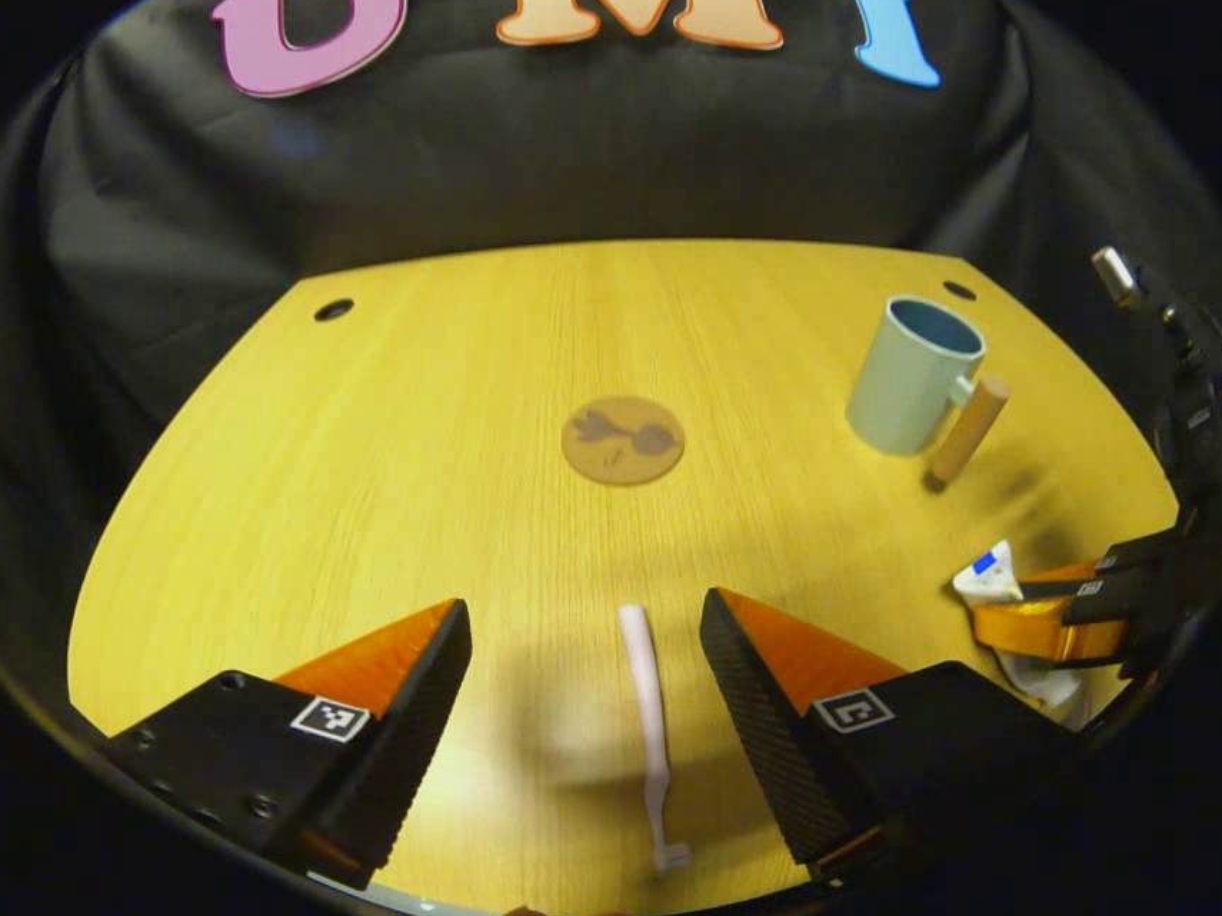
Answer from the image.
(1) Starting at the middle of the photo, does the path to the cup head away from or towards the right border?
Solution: Towards
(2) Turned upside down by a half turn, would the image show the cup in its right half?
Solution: No
